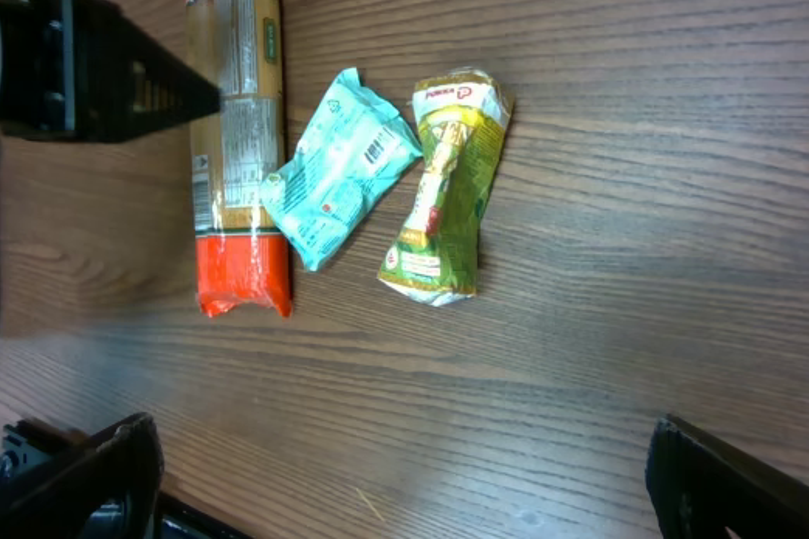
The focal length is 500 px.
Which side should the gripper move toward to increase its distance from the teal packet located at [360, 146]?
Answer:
right
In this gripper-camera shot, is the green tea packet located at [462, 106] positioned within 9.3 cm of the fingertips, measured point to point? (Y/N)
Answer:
N
